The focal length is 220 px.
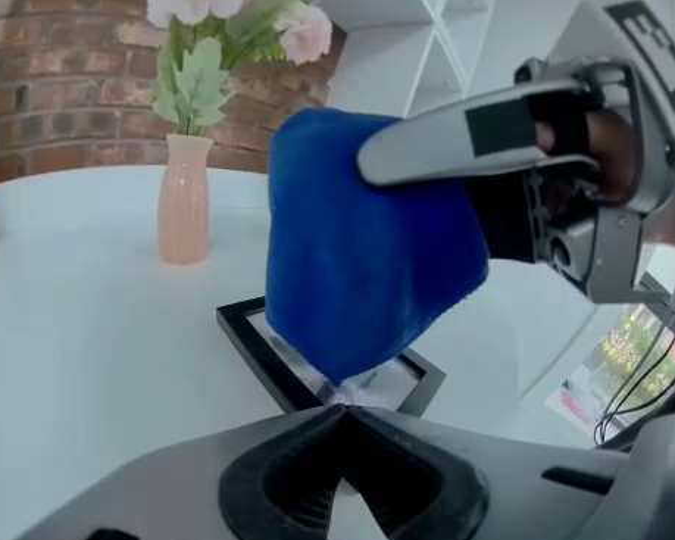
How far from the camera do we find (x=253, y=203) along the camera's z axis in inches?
20.14

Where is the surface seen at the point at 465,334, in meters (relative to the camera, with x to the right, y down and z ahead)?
(0.169, 0.082, 0.259)

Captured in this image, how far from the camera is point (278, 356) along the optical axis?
0.136 m

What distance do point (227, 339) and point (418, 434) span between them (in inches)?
5.65

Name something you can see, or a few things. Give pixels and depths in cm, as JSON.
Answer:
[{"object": "blue cloth", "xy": [358, 258], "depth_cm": 12.0}]

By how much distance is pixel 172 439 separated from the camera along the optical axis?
3.02 inches

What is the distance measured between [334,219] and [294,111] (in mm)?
598

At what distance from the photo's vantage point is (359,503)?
7.0cm

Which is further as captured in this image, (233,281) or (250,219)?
(250,219)

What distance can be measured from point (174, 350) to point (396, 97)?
1.760 ft

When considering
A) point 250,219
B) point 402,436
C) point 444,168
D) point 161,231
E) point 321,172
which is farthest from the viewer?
point 250,219

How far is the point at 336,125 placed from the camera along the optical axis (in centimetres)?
12.8

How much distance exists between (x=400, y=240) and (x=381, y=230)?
0.039ft

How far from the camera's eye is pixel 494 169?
9.3 centimetres

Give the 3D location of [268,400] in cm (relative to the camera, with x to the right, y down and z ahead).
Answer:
(-4.2, 7.8, 11.5)

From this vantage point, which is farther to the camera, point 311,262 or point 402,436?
point 311,262

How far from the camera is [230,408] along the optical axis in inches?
4.08

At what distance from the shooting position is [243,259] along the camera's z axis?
0.878ft
